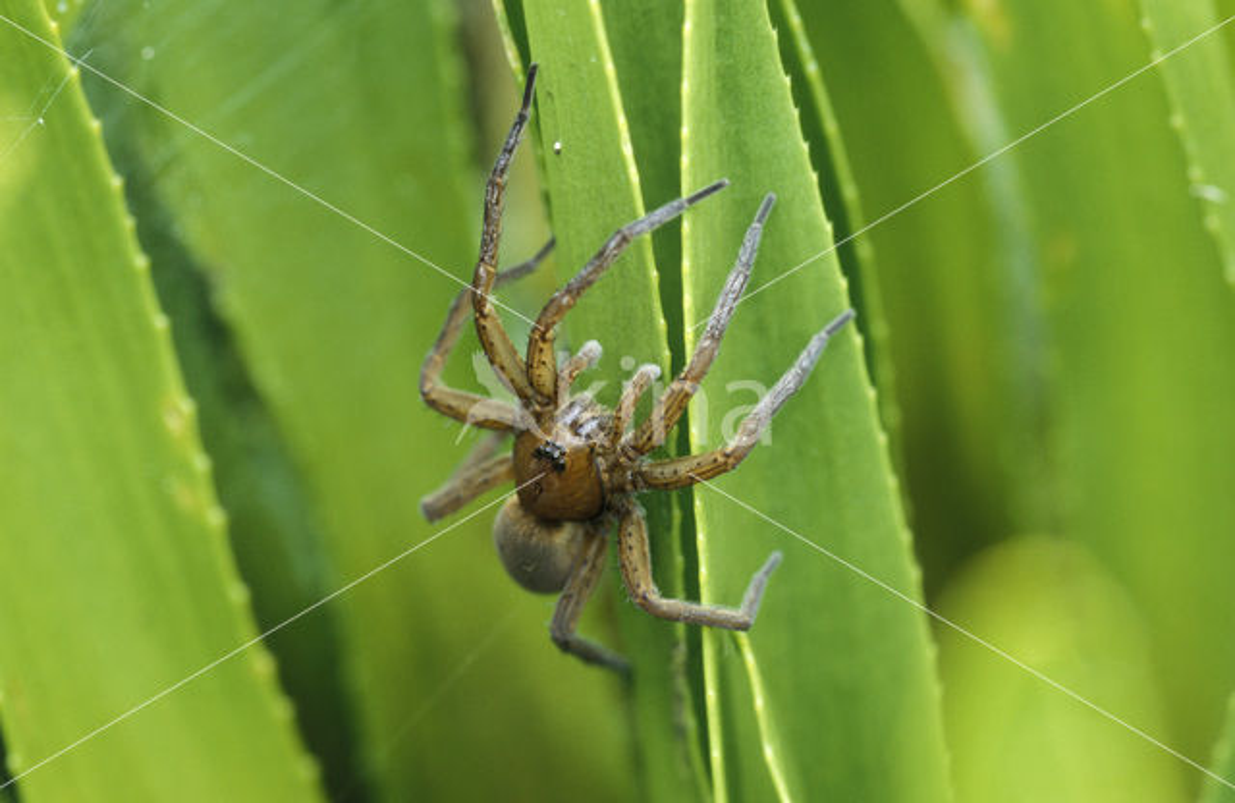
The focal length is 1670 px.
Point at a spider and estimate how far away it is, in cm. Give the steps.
Position in the image: (583, 435)
Endpoints: (531, 70), (618, 666)
Size in pixels = sqrt((618 - 531)^2 + (666 - 70)^2) = 602 px
Physical size ≈ 4.4 cm
Depth = focal length * physical size / size in pixels = 1670 * 4.4 / 602 = 12.2 cm
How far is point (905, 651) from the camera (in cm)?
9.3
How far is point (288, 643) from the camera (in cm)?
10.7
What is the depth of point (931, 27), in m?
0.104
